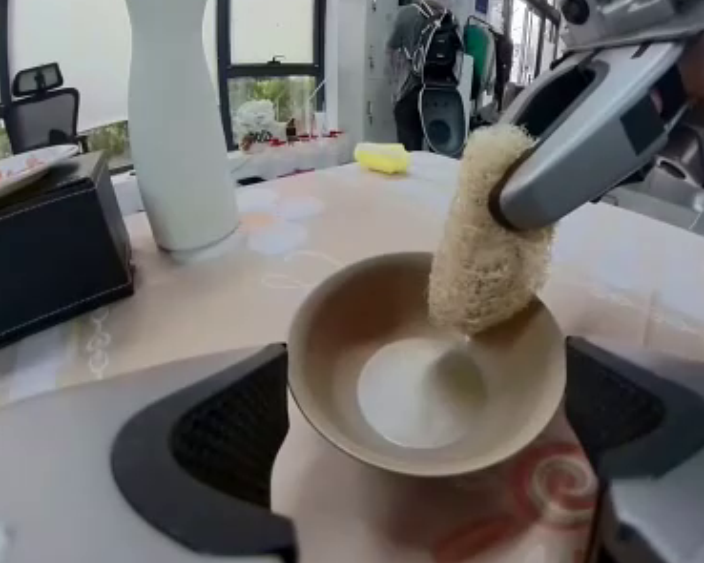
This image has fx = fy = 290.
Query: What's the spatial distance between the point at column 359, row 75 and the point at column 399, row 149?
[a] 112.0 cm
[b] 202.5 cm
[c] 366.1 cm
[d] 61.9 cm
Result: b
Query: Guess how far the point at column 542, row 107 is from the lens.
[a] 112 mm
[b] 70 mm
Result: a
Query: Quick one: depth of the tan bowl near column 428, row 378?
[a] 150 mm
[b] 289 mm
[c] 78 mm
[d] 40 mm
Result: a
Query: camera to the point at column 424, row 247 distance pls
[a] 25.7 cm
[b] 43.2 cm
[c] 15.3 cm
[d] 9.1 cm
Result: a
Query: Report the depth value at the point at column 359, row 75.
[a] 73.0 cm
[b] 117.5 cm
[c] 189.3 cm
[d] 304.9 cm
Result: c
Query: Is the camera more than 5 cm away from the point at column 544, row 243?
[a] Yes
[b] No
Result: a
